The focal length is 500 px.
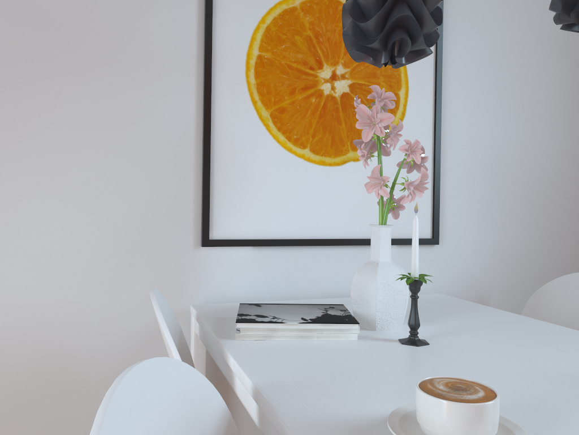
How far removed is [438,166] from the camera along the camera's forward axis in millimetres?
1678

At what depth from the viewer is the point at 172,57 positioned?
1421 mm

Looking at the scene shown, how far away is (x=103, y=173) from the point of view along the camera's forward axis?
1.37 m

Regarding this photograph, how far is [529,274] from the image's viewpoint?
1824 millimetres

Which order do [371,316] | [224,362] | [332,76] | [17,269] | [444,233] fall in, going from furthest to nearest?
[444,233]
[332,76]
[17,269]
[371,316]
[224,362]

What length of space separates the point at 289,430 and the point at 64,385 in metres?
0.94

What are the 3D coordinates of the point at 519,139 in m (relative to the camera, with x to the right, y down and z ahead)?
(0.88, -0.26, 1.80)

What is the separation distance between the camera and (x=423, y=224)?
1670mm

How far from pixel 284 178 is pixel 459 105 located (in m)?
0.69

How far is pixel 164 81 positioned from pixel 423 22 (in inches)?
32.2

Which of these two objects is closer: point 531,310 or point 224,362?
point 224,362

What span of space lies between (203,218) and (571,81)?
1.47 m

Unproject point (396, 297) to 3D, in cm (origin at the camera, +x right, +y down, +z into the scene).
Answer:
(28, 19, 114)

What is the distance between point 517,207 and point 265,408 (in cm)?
143

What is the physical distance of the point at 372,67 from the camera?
1.61 metres

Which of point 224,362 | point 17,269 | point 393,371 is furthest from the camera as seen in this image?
point 17,269

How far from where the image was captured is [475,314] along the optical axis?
4.42ft

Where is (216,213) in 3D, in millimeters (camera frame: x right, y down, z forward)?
(-167, 4, 1455)

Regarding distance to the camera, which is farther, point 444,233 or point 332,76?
point 444,233

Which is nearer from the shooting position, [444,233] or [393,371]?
[393,371]

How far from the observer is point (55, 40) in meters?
1.33

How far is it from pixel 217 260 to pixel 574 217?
1368 mm

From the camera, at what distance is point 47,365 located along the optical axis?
4.37 feet
